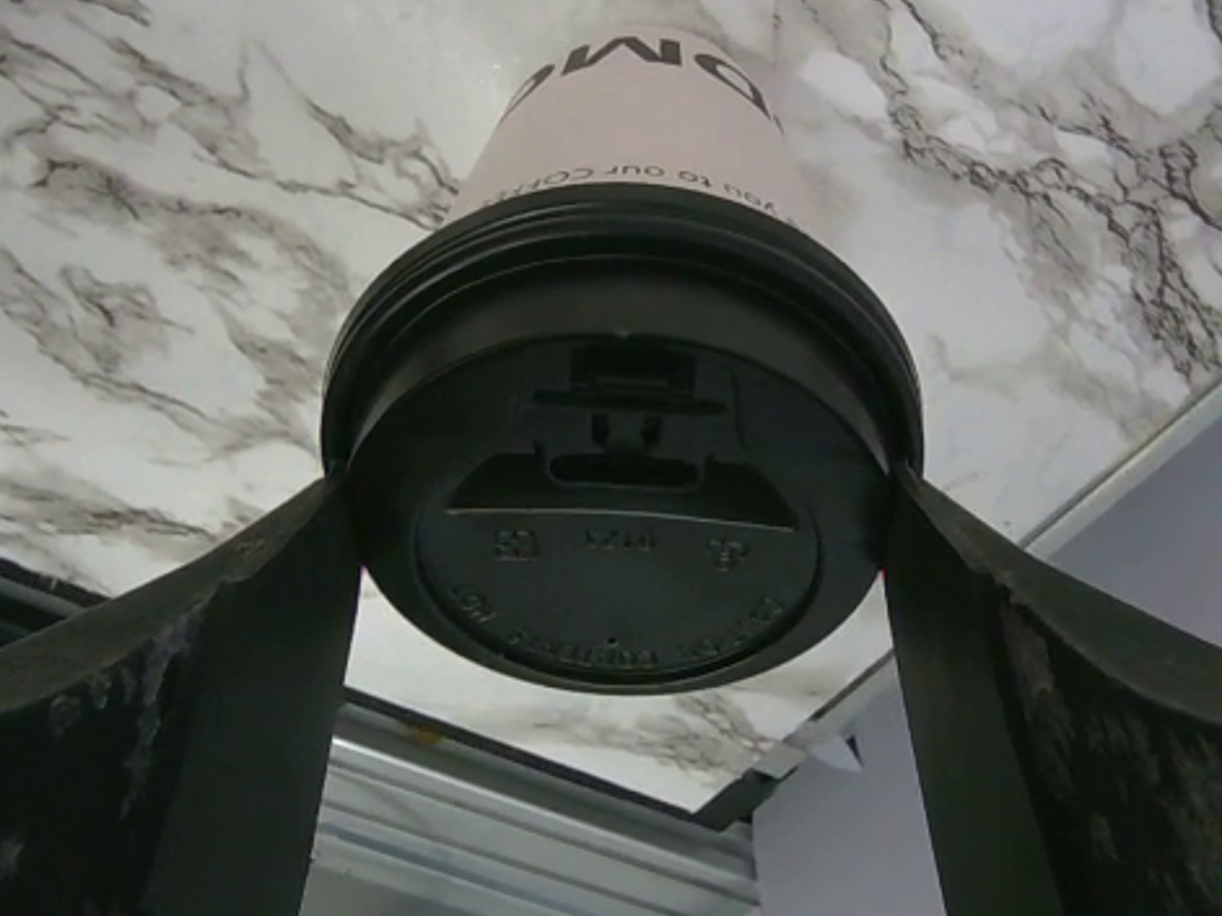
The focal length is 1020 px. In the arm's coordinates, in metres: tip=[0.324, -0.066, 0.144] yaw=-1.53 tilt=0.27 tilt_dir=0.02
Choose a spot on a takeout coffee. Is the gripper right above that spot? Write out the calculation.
Takeout coffee: pixel (621, 460)
Spot straight below the gripper: (624, 495)
Gap right in the image ≈ 0.001 m
Gap up in the image ≈ 0.015 m
Image right, in the arm's axes = (cos(yaw), sin(yaw)) = (cos(-1.53), sin(-1.53)) = (0.041, -0.999)
Image up, in the arm's axes = (-sin(yaw), cos(yaw)) = (0.999, 0.041)
Move = gap right × image right + gap up × image up = 0.001 × (0.041, -0.999) + 0.015 × (0.999, 0.041) = (0.015, 0.000) m
Goal = tip + move = (0.324, -0.066) + (0.015, 0.000) = (0.339, -0.066) m
Distance to move = √(0.015² + 0.000²) = 0.015 m
Lined up (within 0.02 m)? 0.015 < 0.02, so yes
